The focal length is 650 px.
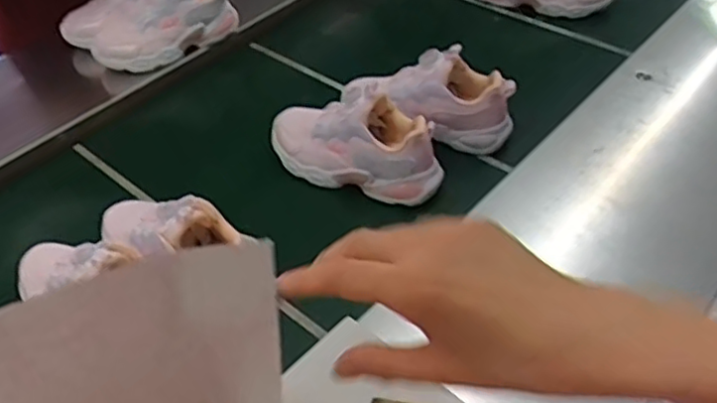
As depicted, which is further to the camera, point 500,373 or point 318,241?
point 318,241

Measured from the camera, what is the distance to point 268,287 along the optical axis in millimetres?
282

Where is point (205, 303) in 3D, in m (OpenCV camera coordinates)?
(-0.066, 0.044, 0.278)

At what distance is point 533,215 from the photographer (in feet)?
2.247

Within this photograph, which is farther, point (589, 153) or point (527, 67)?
point (527, 67)

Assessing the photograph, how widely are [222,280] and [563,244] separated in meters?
0.471

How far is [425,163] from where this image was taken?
0.730 metres

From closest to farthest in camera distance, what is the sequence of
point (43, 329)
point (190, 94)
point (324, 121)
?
1. point (43, 329)
2. point (324, 121)
3. point (190, 94)

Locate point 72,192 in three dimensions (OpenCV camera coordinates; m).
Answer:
(-0.392, -0.013, 0.880)

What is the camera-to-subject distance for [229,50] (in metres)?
0.995

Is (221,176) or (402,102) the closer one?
(402,102)

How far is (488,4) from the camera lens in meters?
1.054

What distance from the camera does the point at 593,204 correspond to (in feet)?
2.282

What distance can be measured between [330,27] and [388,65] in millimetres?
257

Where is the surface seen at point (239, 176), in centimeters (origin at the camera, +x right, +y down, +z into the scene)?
(-20.9, -4.4, 113.5)

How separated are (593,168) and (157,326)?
589 millimetres

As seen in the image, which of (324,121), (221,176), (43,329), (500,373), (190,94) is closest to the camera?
(43,329)

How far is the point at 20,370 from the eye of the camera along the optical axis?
24.0cm

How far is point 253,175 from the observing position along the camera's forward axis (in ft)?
3.747

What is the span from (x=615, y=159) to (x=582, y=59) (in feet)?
0.998

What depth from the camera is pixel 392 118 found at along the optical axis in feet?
2.473

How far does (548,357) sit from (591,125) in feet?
1.894

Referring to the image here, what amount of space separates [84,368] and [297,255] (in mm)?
933
